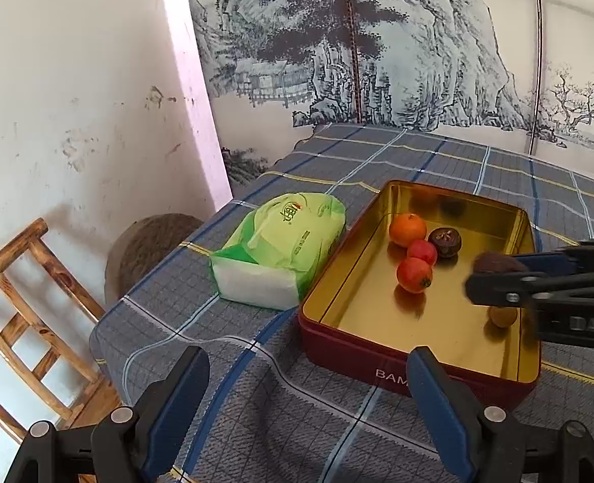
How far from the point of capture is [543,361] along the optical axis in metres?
0.19

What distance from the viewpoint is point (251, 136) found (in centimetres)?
98.6

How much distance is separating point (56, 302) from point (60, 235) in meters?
0.18

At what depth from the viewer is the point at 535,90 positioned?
0.57 m

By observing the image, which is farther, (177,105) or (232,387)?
(177,105)

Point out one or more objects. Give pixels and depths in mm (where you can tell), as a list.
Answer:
- wooden chair (4, 324)
- green tissue pack (282, 240): 271 mm
- tin (361, 319): 266 mm

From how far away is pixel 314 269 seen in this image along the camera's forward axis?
26.2cm

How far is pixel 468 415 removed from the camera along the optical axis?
0.06 m

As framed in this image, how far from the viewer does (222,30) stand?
779 millimetres

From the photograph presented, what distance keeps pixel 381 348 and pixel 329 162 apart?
1.445 feet

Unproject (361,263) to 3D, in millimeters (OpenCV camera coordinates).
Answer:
(67, 22, 322)

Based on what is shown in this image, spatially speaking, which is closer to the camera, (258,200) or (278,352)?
(278,352)

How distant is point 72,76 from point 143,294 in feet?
2.31

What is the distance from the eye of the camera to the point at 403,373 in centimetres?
18.2

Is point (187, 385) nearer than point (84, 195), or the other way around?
point (187, 385)

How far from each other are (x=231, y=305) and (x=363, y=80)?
2.345 ft

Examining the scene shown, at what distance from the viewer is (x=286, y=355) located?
0.737 ft

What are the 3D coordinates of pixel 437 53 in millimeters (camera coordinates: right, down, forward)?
(345, -483, 633)
